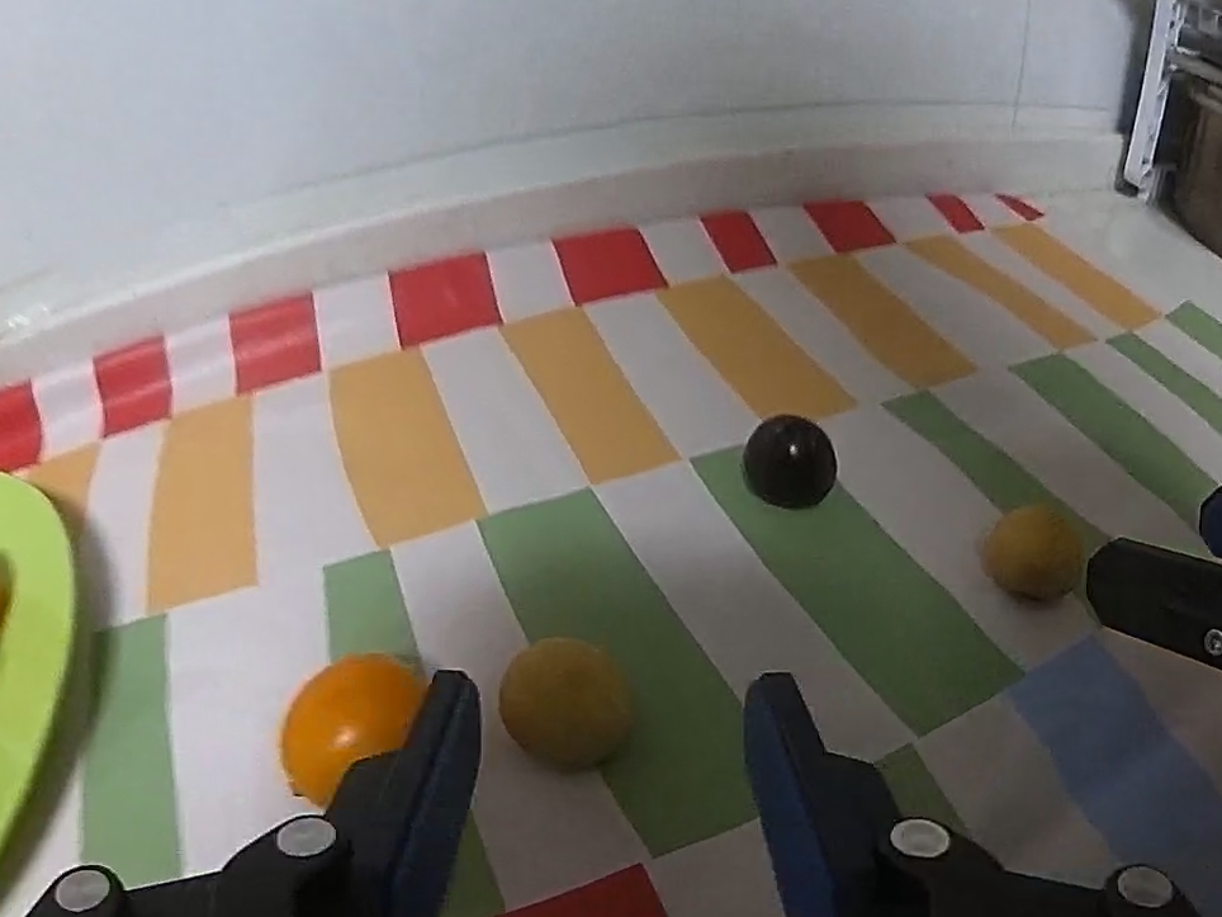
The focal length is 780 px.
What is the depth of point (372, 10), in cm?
25.7
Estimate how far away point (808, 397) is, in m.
0.270
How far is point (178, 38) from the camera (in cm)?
22.9
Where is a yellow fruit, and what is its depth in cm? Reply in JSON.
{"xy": [563, 700], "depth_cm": 15.9}
